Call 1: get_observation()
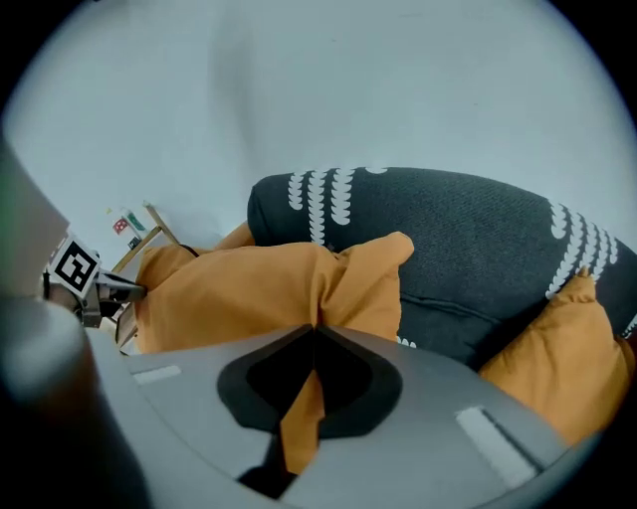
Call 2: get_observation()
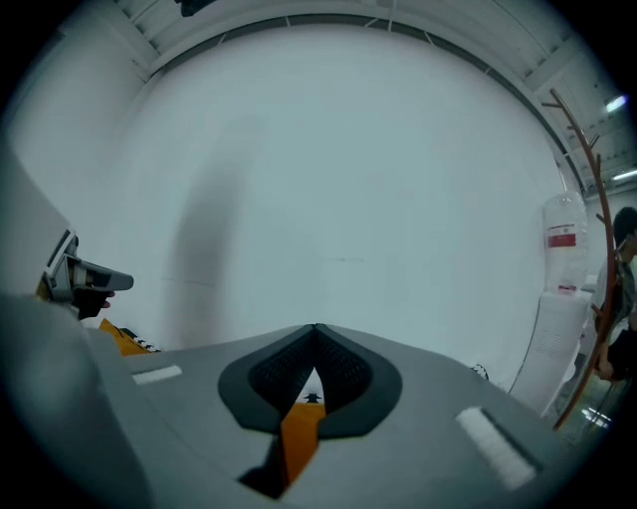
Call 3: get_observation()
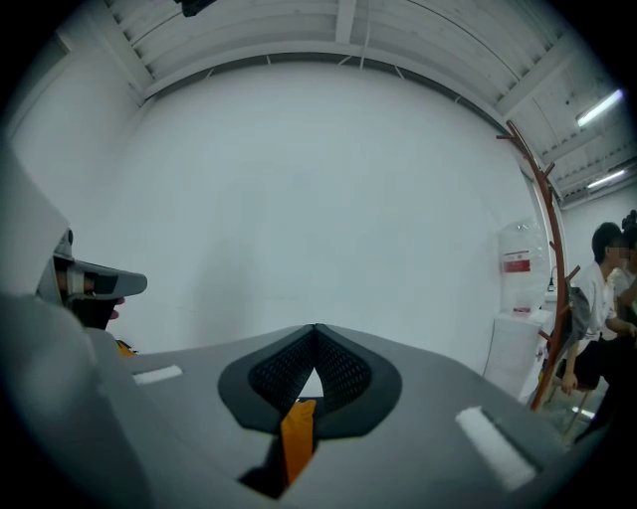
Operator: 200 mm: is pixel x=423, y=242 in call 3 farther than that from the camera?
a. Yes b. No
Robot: a
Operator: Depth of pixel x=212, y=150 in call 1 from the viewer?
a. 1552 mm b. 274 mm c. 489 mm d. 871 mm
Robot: c
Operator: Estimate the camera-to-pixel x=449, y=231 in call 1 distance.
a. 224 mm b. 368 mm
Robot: a
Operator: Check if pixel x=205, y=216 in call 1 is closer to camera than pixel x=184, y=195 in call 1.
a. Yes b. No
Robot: b
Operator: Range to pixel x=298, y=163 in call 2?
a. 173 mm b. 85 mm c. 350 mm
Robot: c
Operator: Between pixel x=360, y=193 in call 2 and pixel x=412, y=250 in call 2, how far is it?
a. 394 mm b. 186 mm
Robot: b
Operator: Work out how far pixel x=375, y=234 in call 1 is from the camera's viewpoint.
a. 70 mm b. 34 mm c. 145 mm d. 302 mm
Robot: d
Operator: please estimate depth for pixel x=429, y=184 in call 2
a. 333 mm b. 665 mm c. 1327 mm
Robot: a
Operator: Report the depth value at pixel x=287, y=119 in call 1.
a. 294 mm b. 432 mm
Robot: a
